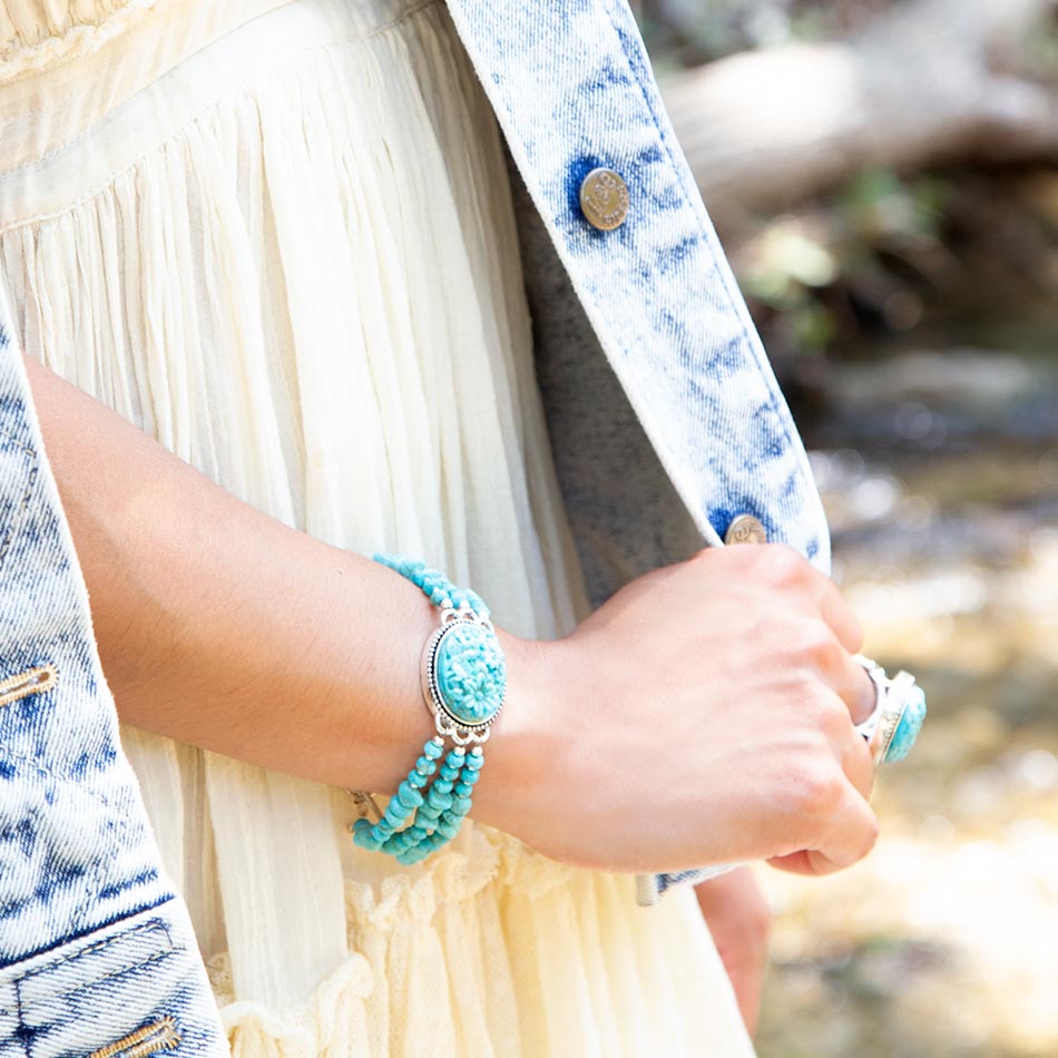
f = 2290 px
How long is the oval turquoise stone at (470,673), as best you can tell?
Answer:
About 22 mm.
Find the distance between the turquoise ring at (892,713) and the camera.
Answer:
Close to 573 mm.
The turquoise ring at (892,713) width?
Answer:
That'd be about 24 mm.
How wide do my fingers need to spread to hold the oval turquoise stone at (470,673)?
Answer:
Around 16 mm, I'd say.
what's the real distance the turquoise ring at (892,713) to the oval turquoise stone at (470,673)
Answer:
Around 127 mm.
